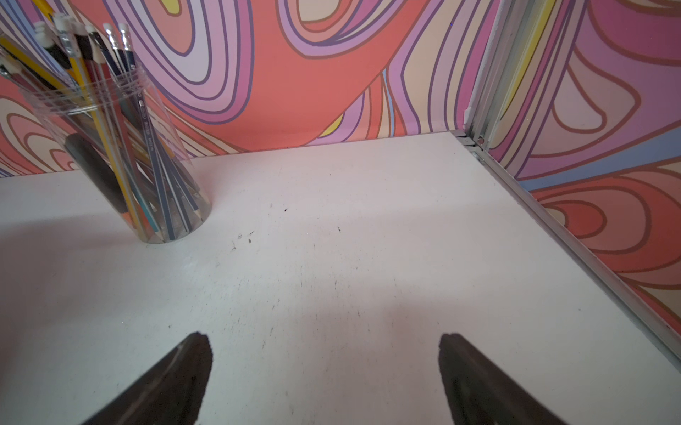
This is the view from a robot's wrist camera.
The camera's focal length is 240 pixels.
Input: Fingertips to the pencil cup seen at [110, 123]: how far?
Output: 9.2 in.
